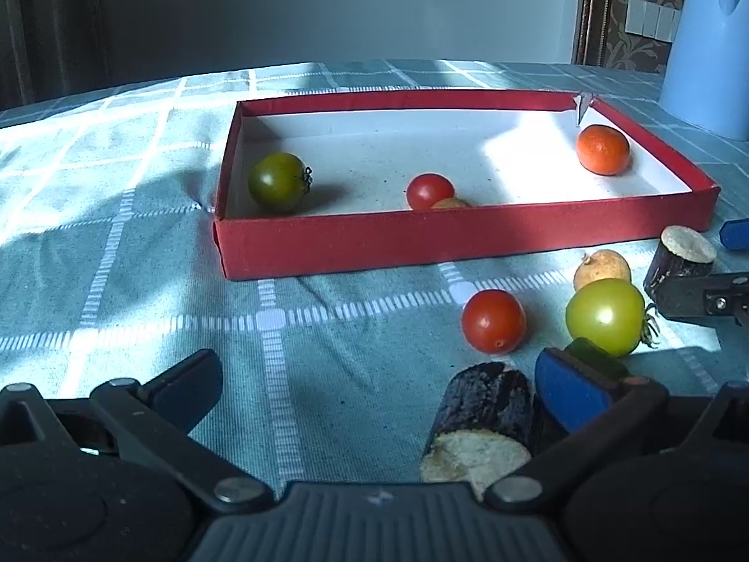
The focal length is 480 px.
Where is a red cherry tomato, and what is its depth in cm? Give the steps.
Pixel: (429, 191)
Opposite edges: (407, 200), (447, 179)
Apparent size = sqrt((447 - 407)^2 + (200 - 179)^2) = 45 px
Real size ≈ 2.5 cm
Distance from the camera = focal length * real size / apparent size = 480 * 2.5 / 45 = 26.7 cm
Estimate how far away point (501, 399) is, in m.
0.12
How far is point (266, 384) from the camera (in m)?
0.17
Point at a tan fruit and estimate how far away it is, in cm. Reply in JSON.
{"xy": [602, 268], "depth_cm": 20.3}
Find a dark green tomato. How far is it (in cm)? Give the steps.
Pixel: (278, 182)
Opposite edges: (258, 204), (300, 159)
Apparent size = sqrt((300 - 258)^2 + (204 - 159)^2) = 62 px
Real size ≈ 3.4 cm
Distance from the camera = focal length * real size / apparent size = 480 * 3.4 / 62 = 26.3 cm
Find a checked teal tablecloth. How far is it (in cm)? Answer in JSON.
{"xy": [74, 249], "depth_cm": 23.5}
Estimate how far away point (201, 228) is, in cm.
25.7
